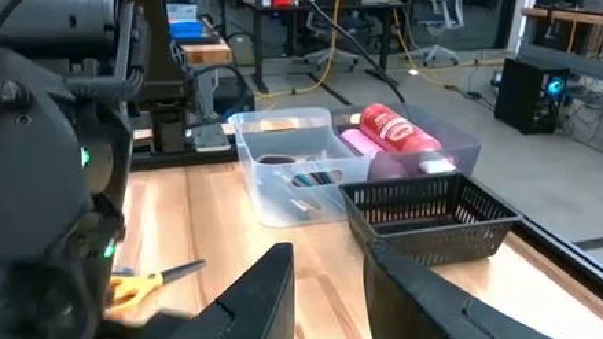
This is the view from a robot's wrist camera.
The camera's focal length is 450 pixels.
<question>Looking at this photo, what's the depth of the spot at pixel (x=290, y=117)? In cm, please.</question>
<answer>67.3</answer>
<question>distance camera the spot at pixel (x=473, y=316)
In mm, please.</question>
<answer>69</answer>
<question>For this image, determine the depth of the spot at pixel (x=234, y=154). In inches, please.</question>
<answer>26.8</answer>
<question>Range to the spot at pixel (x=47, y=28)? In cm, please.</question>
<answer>19.8</answer>
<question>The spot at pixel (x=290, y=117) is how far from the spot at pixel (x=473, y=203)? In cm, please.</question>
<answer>29.3</answer>
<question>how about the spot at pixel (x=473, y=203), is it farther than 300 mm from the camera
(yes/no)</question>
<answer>yes</answer>
